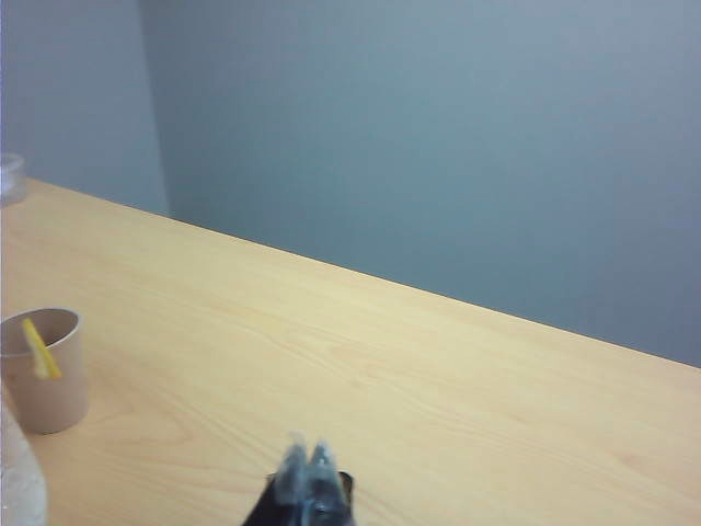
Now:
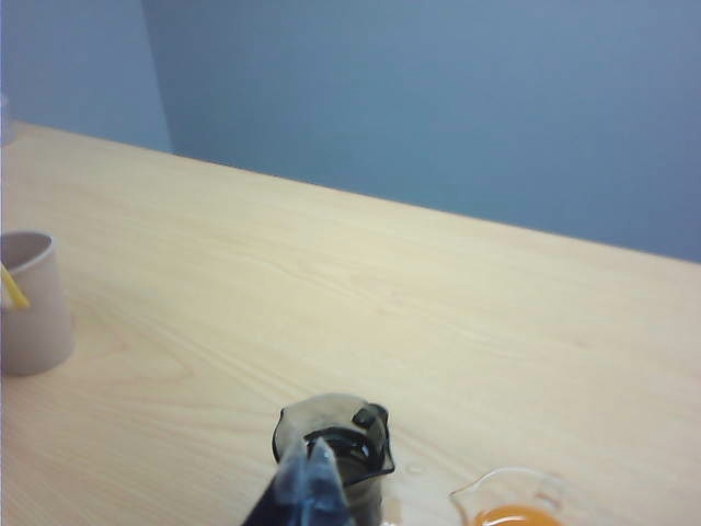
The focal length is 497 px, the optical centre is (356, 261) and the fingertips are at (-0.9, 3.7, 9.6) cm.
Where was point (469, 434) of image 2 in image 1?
[421, 499]
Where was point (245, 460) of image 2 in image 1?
[237, 517]
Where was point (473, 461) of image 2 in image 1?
[423, 523]
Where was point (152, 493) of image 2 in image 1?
out of view
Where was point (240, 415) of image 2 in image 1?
[232, 477]
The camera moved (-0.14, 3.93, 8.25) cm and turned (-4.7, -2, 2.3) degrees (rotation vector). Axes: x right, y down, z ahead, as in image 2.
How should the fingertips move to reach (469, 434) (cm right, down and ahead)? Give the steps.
Same point in image 1: (421, 499)
Lens distortion: small
Corrected for the turn = (421, 499) rotated by (4.7, 2, -2.3) degrees = (445, 449)
Parallax in x = 445 - 469 = -24 px
Pixels from centre = 445 - 356 = 89 px
Depth = (focal length · move right - pixels from centre · move ahead) / parallax = (497 · (-0.14) - 89 · 8.25) / (-24) = (-69.58 - 734.25) / (-24) = -803.83 / (-24) = 33.5 cm
Right of the camera = (x - centre x) · depth / focal length = (469 - 356) · 33.5 / 497 = 7.6 cm
Down from the camera = (y - centre y) · depth / focal length = (434 - 261) · 33.5 / 497 = 11.7 cm
Offset = (right, down, depth) - fingertips = (7.6, 11.7, 33.5) - (-0.9, 3.7, 9.6) = (8.5, 8.0, 23.9) cm
Between the fingers? no
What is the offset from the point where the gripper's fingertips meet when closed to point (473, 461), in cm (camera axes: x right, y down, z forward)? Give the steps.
Same point in image 1: (423, 523)
Lens distortion: small
Corrected for the turn = (423, 523) rotated by (4.7, 2, -2.3) degrees = (447, 471)
Parallax in x = 447 - 473 = -26 px
Pixels from centre = 447 - 356 = 91 px
Depth = (focal length · move right - pixels from centre · move ahead) / parallax = (497 · (-0.14) - 91 · 8.25) / (-26) = (-69.58 - 750.75) / (-26) = -820.33 / (-26) = 31.6 cm
Right of the camera = (x - centre x) · depth / focal length = (473 - 356) · 31.6 / 497 = 7.4 cm
Down from the camera = (y - centre y) · depth / focal length = (461 - 261) · 31.6 / 497 = 12.7 cm
Offset = (right, down, depth) - fingertips = (7.4, 12.7, 31.6) - (-0.9, 3.7, 9.6) = (8.3, 9.0, 22.0) cm
Between the fingers? no
